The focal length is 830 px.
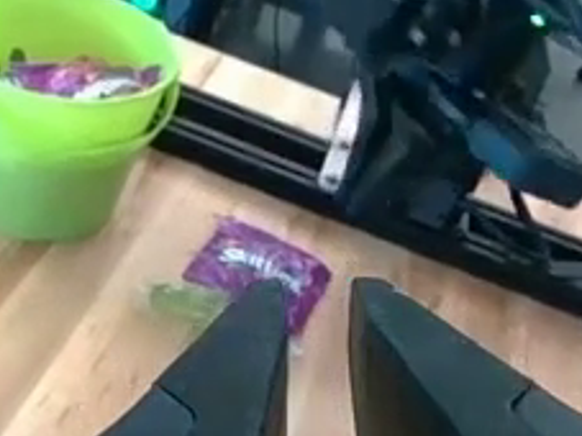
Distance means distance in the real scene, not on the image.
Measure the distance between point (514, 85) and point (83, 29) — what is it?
0.977 ft

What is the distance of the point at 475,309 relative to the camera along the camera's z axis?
592 millimetres

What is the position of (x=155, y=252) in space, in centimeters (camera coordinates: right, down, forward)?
(-8.9, 2.2, 53.8)

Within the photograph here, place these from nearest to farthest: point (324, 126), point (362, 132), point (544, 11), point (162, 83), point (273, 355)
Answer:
point (273, 355) < point (544, 11) < point (362, 132) < point (162, 83) < point (324, 126)

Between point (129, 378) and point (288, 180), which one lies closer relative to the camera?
point (129, 378)

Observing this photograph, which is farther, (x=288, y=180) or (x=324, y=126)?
(x=324, y=126)

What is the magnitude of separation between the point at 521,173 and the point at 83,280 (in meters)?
0.27

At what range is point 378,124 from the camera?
0.43 m

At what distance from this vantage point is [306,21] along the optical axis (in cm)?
277.8

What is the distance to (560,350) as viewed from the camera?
0.58 meters

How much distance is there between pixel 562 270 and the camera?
615 millimetres

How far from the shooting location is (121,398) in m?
0.44

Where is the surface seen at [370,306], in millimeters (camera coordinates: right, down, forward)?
(9, 10, 98)

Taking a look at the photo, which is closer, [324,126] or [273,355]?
[273,355]

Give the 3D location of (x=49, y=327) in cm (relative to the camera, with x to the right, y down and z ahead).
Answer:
(-13.6, 6.1, 46.5)

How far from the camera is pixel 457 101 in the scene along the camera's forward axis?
399mm

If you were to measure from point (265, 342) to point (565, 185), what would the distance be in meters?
0.30

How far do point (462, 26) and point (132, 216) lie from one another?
0.876ft

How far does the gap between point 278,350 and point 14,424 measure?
0.36 metres

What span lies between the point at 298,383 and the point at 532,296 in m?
0.22

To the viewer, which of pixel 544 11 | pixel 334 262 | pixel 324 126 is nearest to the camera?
pixel 544 11

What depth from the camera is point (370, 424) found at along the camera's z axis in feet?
0.31

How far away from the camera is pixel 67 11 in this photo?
0.55m
